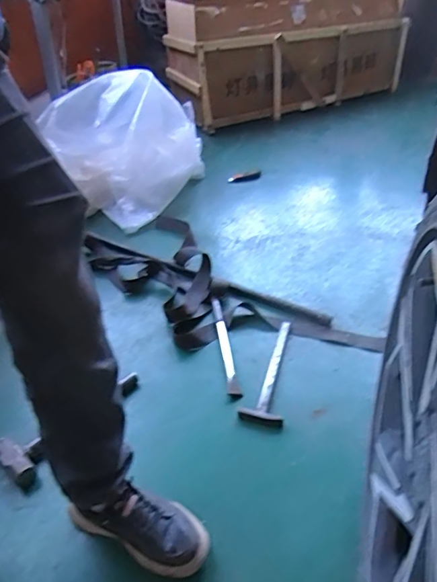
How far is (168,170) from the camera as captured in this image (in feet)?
5.774

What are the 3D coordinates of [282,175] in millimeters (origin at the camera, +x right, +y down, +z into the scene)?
(282, -506, 2047)

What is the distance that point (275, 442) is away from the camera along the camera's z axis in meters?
0.948

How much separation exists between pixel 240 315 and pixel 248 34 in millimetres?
1794

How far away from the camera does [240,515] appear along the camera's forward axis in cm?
85.7

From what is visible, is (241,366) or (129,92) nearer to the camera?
(241,366)

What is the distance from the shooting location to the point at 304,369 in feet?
3.563

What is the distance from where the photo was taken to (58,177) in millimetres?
552

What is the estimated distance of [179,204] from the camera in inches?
72.25

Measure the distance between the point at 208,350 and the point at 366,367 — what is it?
1.224 ft

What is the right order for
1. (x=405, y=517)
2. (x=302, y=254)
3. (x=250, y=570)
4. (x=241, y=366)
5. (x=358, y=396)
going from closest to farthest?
(x=405, y=517) → (x=250, y=570) → (x=358, y=396) → (x=241, y=366) → (x=302, y=254)

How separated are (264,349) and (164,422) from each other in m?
0.300

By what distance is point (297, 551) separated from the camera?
780 millimetres

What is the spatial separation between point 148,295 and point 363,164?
4.177 ft

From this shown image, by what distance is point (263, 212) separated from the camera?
1738mm

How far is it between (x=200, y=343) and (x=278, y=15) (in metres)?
2.116

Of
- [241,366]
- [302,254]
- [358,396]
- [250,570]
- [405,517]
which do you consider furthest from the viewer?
[302,254]

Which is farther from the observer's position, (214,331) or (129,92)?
(129,92)

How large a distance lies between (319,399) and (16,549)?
642 millimetres

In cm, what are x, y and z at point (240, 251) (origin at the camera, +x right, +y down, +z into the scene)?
(7.1, -13.0, 152.0)

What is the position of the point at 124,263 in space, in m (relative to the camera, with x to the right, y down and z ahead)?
(-0.288, -0.083, 1.420)

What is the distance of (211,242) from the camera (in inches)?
63.37

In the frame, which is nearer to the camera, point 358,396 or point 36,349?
point 36,349
